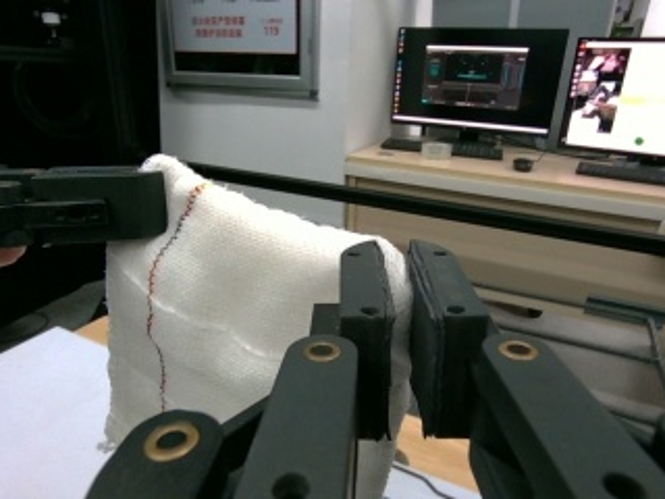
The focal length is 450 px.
<question>The spot at pixel 131,117 is how far from the spot at pixel 381,198, in meters? Just the number.</question>
<answer>0.92</answer>
<question>distance from camera to the spot at pixel 568,246, in meters? Just the number.</question>
<answer>1.31</answer>
<question>Work out how far the spot at pixel 572,90 is from the camera's viewpoint. [meters] Just the number.</question>
<answer>1.47</answer>
<question>Depth difference? the spot at pixel 131,117 vs. the spot at pixel 422,208. [meters] Just the number.</question>
<answer>0.41</answer>
